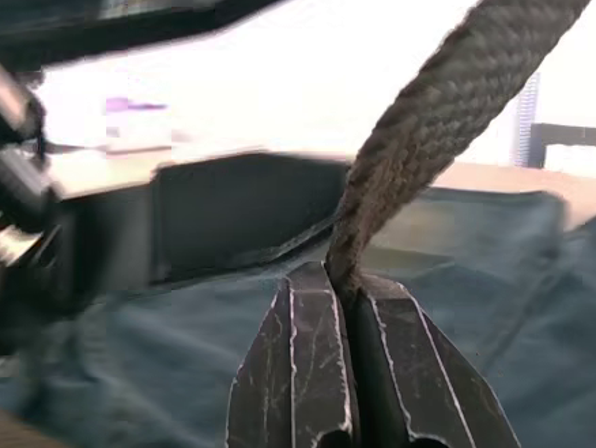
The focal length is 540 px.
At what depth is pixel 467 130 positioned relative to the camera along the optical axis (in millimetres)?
89

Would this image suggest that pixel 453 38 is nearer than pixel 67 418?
Yes

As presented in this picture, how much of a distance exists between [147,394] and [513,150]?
2.145ft

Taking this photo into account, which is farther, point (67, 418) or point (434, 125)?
point (67, 418)

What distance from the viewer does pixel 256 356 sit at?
6.8 centimetres

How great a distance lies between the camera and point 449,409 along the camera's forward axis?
6.1cm

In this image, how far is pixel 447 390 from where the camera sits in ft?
0.21

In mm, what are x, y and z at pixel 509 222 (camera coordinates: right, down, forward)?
(162, -1, 406)

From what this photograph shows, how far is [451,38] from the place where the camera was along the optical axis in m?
0.07

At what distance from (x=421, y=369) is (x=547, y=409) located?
7.52 inches

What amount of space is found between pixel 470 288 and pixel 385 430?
0.897 feet

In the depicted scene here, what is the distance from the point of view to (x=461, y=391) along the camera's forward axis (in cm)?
6.4

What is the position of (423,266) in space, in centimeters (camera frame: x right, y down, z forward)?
(8.5, 2.8, 35.7)

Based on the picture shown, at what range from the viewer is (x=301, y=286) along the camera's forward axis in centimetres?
8.1

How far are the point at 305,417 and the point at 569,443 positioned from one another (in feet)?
0.64

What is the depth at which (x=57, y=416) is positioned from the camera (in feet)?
0.75

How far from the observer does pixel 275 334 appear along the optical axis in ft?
0.23

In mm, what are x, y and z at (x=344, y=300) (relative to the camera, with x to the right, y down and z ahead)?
(7, 12, 84)

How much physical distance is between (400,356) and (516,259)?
11.86 inches

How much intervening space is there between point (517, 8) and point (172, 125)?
729mm

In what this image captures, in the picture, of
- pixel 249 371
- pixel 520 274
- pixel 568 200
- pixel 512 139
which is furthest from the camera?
pixel 512 139

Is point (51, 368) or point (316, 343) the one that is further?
point (51, 368)

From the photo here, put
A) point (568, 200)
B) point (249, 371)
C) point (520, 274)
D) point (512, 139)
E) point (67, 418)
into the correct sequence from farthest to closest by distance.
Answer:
point (512, 139) → point (568, 200) → point (520, 274) → point (67, 418) → point (249, 371)
